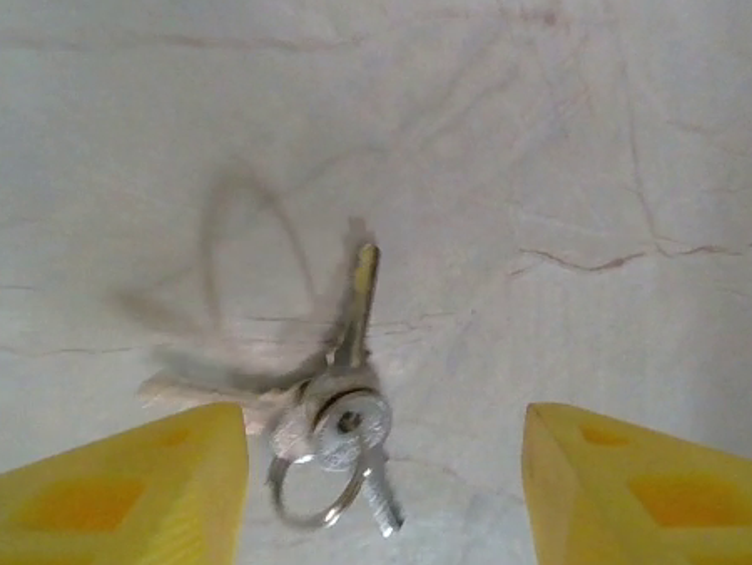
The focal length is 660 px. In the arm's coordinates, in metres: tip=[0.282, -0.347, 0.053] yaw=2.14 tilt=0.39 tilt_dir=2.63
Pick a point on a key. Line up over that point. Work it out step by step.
Key: at (360, 306)
Where the gripper would land: (324, 335)
Error right in the image: about 0.008 m
Error up in the image: about 0.005 m
Image right, in the arm's axes = (cos(yaw), sin(yaw)) = (cos(2.14), sin(2.14)) = (-0.539, 0.842)
Image up, in the arm's axes = (-sin(yaw), cos(yaw)) = (-0.842, -0.539)
Move = error right * image right + error up * image up = 0.008 * (-0.539, 0.842) + 0.005 * (-0.842, -0.539) = (-0.009, 0.004) m
Goal = tip + move = (0.282, -0.347) + (-0.009, 0.004) = (0.273, -0.343) m
Distance to move = sqrt((-0.009)^2 + 0.004^2) = 0.010 m
Lined up before the move (within 0.02 m)? 0.010 < 0.02, so yes
